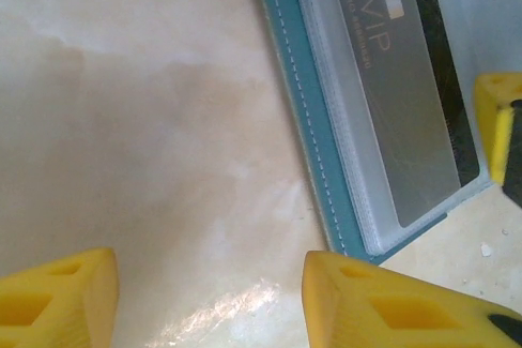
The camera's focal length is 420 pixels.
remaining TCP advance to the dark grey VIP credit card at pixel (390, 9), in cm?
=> Roughly 8.0 cm ahead of the tips.
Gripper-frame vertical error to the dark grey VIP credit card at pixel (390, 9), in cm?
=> Move the gripper 4.1 cm up.
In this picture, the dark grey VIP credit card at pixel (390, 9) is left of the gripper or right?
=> I'd say right.
